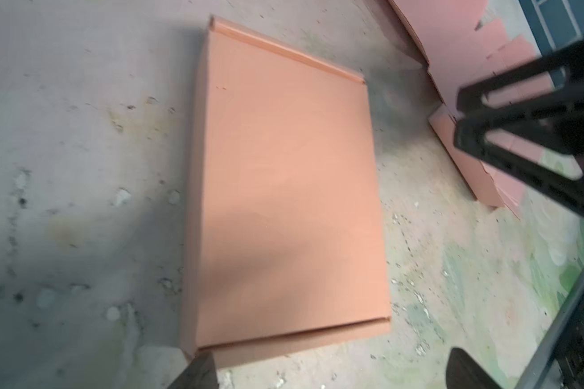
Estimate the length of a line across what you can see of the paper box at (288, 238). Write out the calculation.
Real size ≈ 15.1 cm
Endpoints: (284, 353), (295, 49)
Size in pixels = √((295 − 284)² + (353 − 49)²) = 304 px
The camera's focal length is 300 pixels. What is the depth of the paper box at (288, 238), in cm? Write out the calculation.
Distance = focal length × real size ÷ size in pixels = 300 × 15.1 ÷ 304 = 14.9 cm
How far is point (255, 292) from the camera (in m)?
0.13
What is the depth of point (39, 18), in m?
0.15
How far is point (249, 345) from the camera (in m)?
0.13
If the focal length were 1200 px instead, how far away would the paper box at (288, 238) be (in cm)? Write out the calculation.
Distance = focal length × real size ÷ size in pixels = 1200 × 15.1 ÷ 304 = 59.6 cm
